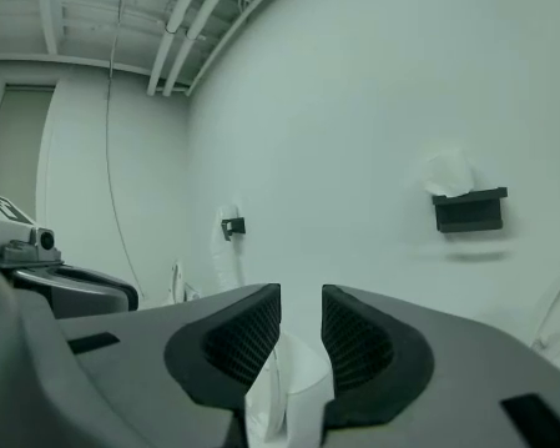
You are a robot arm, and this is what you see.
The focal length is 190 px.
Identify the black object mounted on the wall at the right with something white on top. It is a small black wall-mounted holder or bracket.
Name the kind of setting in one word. Indoors
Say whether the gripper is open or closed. Slightly open
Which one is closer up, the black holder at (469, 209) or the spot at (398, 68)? Closer: the black holder
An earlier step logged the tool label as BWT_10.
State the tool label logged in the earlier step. The tool label logged was BWT_10.
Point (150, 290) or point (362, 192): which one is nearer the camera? It's point (362, 192).
